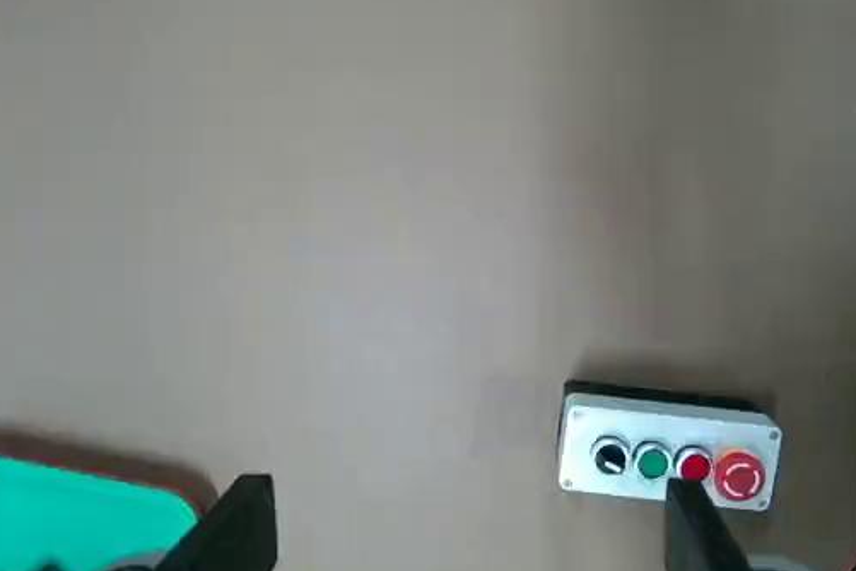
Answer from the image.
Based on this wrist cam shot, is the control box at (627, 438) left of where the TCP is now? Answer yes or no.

no

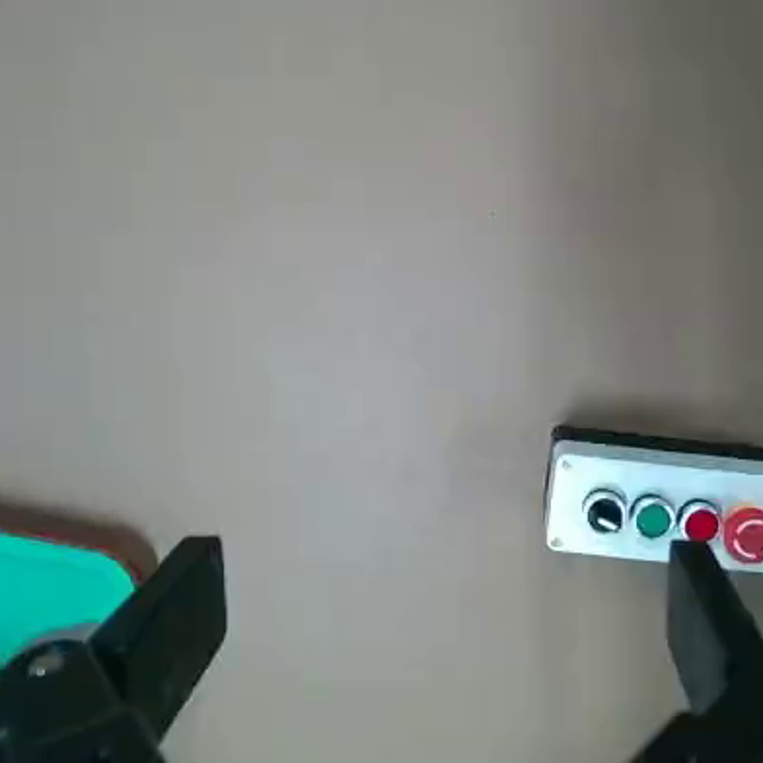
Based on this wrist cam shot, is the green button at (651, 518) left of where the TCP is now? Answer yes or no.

no

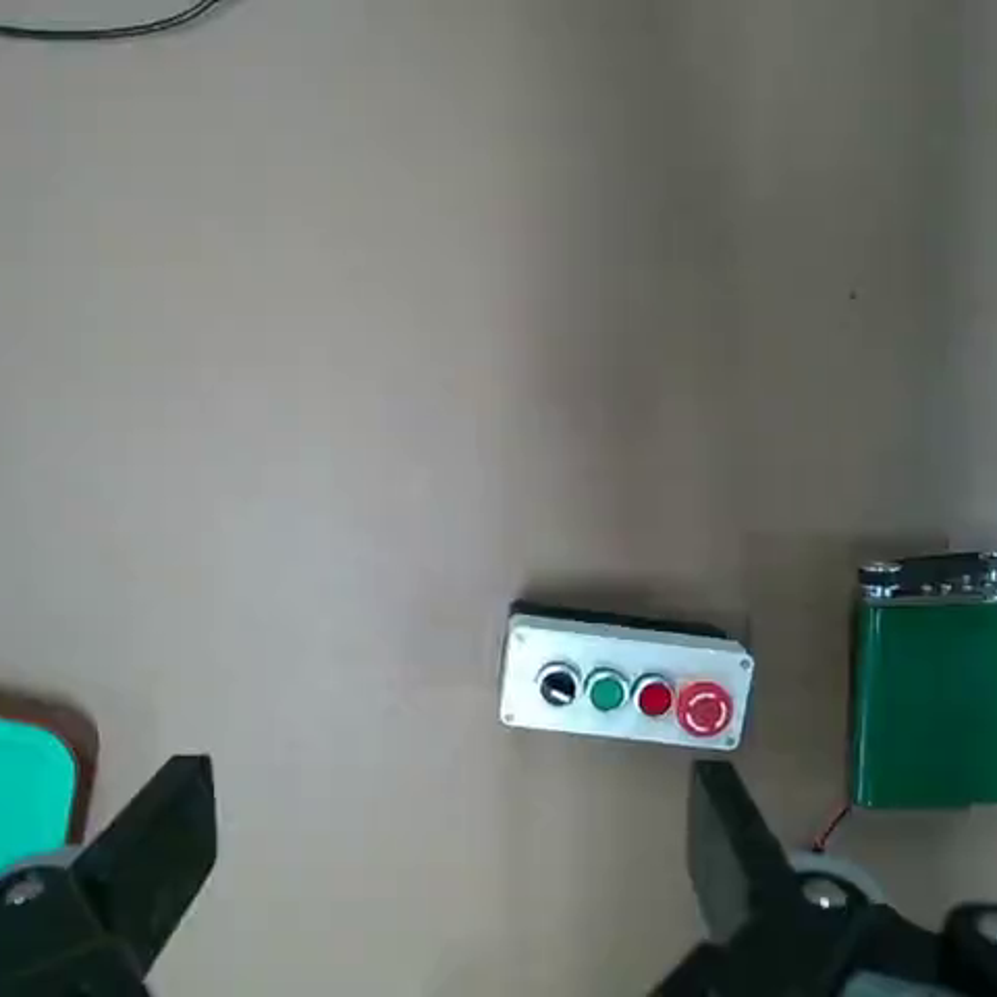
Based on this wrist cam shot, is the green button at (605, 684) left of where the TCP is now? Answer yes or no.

no

